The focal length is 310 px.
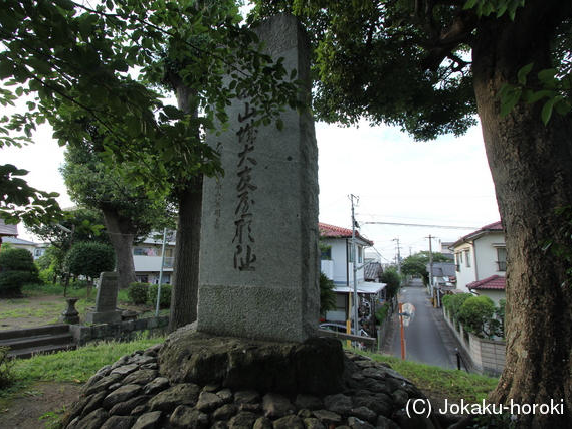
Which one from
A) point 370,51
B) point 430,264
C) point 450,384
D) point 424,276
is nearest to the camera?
point 450,384

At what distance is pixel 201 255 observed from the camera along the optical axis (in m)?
3.12

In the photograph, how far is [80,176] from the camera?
1013 cm

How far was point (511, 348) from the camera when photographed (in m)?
2.97

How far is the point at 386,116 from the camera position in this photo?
18.8 ft

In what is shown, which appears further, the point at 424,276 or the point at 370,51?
the point at 424,276

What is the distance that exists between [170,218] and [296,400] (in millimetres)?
9936

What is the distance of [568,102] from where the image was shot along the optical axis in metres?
1.39

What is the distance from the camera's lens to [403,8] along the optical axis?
4.54 meters

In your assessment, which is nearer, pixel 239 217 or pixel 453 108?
pixel 239 217

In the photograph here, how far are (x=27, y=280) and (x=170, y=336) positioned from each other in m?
13.1

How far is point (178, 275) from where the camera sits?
261 inches

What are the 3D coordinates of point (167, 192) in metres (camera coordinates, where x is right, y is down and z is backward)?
(-1.25, -0.23, -3.16)

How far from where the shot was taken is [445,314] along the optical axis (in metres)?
20.9

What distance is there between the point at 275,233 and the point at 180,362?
1346mm

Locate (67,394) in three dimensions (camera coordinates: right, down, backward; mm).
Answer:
(-2342, 1928, -3188)

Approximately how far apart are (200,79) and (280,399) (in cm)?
283

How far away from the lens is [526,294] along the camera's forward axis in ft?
9.41

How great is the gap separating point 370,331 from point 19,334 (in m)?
13.0

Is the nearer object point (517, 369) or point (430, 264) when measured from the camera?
point (517, 369)

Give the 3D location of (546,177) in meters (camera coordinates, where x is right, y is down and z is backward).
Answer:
(2.35, -0.34, -2.90)

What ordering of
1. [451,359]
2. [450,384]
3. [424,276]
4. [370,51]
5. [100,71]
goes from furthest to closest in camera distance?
[424,276], [451,359], [370,51], [450,384], [100,71]

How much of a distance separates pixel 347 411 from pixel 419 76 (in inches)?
207
